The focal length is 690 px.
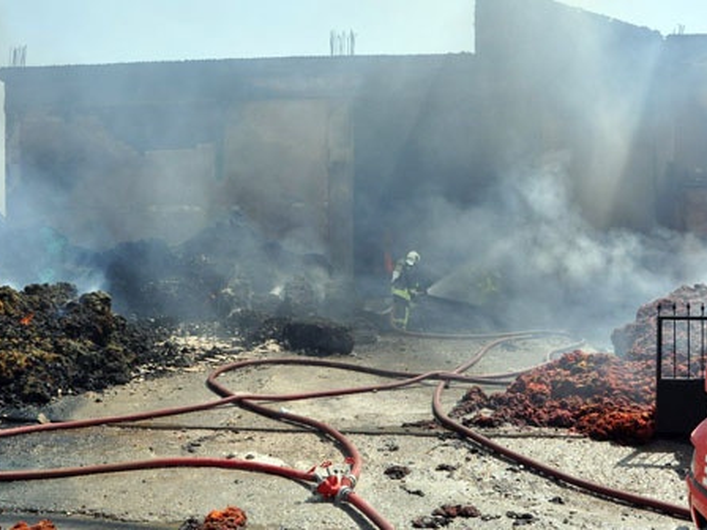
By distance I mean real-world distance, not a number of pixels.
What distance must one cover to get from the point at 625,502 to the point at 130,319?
11.4 meters

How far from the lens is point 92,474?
18.9 ft

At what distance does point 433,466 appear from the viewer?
618 centimetres

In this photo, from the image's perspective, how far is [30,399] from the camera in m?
8.54

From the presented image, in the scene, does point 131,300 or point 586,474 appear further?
point 131,300

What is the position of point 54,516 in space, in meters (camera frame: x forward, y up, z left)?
(4.95, -1.82, 2.17)

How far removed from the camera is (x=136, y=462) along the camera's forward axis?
227 inches

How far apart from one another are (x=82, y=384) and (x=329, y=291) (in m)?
8.76

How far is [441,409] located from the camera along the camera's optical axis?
7.92m

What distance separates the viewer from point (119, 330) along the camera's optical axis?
38.8 feet

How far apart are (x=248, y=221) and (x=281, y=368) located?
10.1 meters

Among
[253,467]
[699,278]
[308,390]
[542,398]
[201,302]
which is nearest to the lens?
[253,467]

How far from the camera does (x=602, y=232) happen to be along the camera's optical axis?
66.4 ft

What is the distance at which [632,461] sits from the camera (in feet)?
20.1

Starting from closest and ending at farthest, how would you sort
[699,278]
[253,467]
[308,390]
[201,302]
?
1. [253,467]
2. [308,390]
3. [201,302]
4. [699,278]

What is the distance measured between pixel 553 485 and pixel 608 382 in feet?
9.74

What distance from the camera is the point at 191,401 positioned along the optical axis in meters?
8.96

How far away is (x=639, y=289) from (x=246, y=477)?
1528 centimetres

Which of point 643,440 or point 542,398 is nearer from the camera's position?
point 643,440

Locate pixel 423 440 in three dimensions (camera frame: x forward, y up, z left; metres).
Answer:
(7.01, -1.77, -0.70)

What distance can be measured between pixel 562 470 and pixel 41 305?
8903 mm

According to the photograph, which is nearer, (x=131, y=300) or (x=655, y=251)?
(x=131, y=300)

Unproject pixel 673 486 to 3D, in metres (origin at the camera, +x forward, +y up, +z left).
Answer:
(5.50, -1.73, -2.49)
